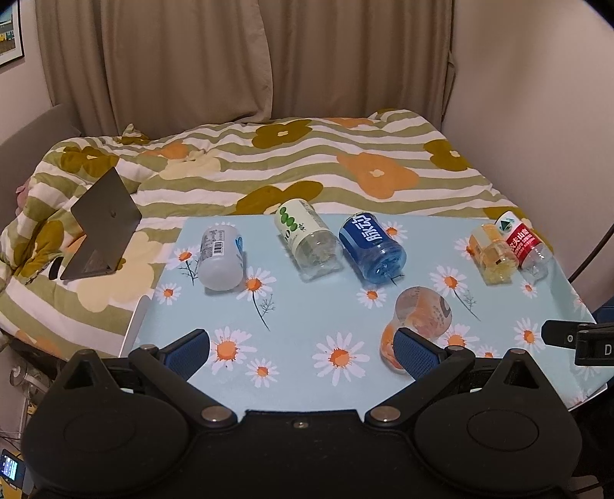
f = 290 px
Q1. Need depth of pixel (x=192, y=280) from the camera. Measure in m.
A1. Its depth is about 0.396 metres.

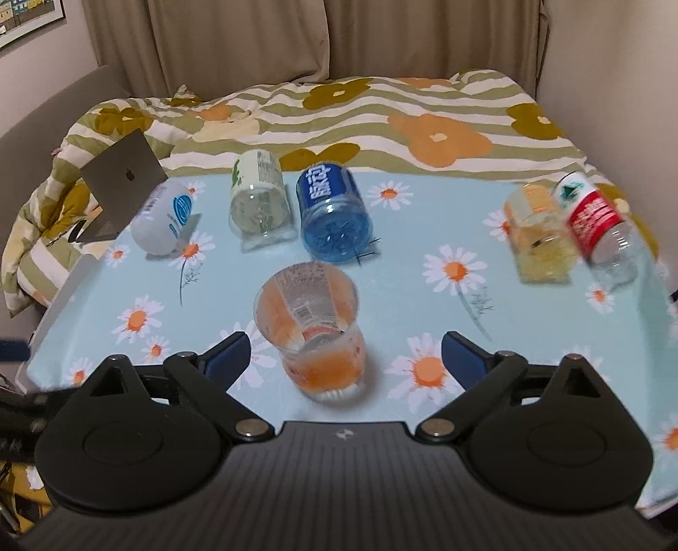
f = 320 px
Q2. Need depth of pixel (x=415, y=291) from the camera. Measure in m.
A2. Its depth is about 0.273 metres.

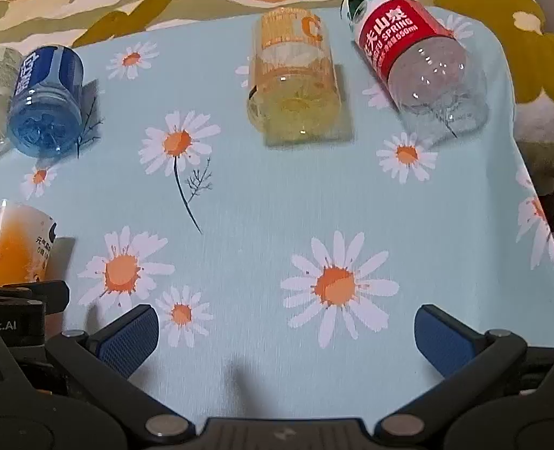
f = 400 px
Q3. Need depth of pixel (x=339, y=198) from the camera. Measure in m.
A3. Its depth is about 0.246 metres.

